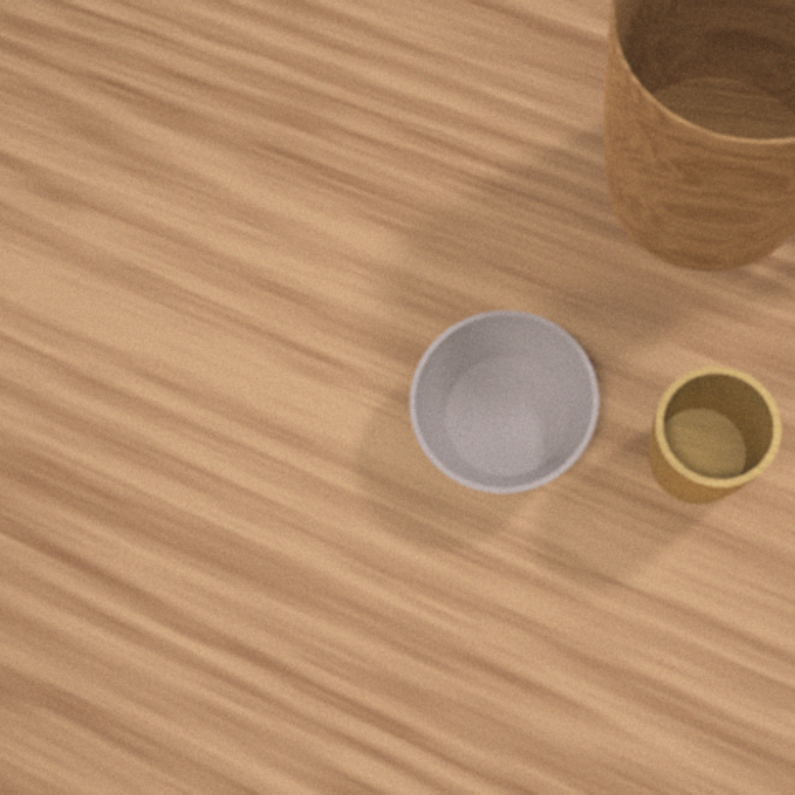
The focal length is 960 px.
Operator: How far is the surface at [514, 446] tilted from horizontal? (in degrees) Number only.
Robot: 0
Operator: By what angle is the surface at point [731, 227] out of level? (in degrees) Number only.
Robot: 88
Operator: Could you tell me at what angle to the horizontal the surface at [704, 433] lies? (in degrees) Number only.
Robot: 0
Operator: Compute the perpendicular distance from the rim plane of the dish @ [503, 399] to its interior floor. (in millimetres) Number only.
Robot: 21
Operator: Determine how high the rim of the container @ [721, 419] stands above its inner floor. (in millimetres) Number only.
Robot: 37
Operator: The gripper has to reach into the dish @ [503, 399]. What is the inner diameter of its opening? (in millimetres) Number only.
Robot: 57
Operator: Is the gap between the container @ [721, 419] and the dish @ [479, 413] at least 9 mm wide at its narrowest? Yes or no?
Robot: Yes
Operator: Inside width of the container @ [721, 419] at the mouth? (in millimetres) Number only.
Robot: 32
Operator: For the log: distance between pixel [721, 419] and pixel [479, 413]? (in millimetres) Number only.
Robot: 81
